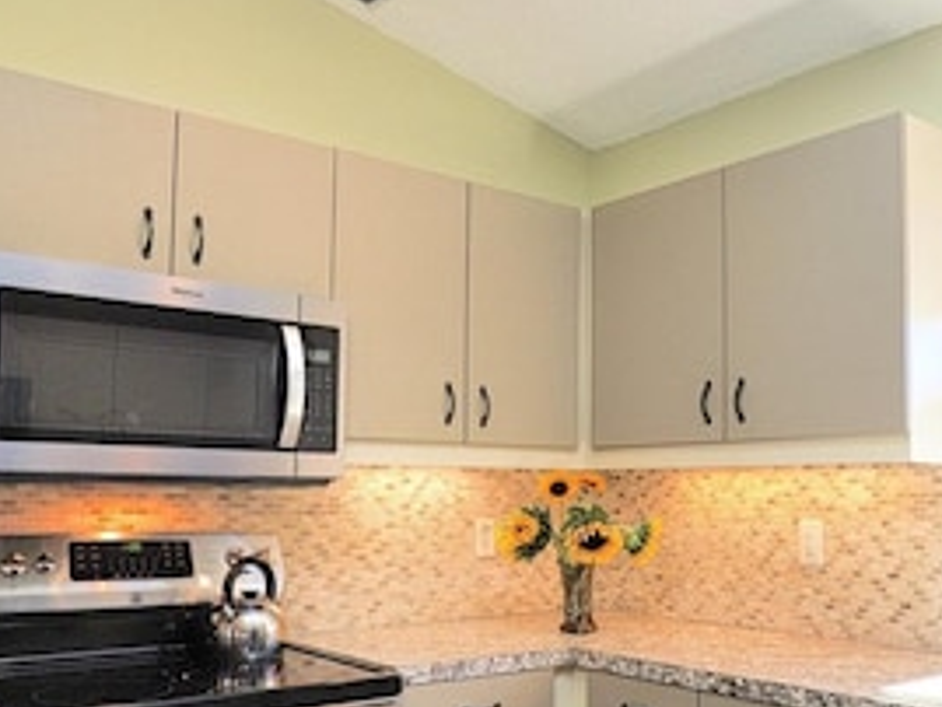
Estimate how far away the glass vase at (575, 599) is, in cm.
282.8
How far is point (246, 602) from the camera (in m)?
2.496
